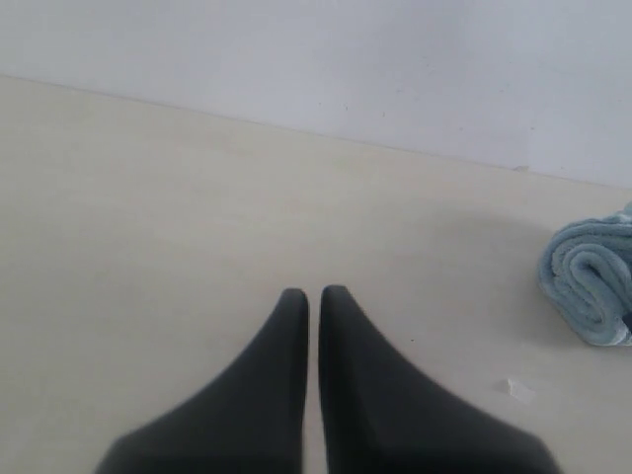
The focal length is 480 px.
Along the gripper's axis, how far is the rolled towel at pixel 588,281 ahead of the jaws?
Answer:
9.3 in.
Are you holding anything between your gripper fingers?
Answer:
No, there is nothing between your gripper fingers.
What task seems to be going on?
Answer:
Possibly handling a rolled cloth
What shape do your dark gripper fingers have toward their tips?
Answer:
Tapered, narrowing toward the tips
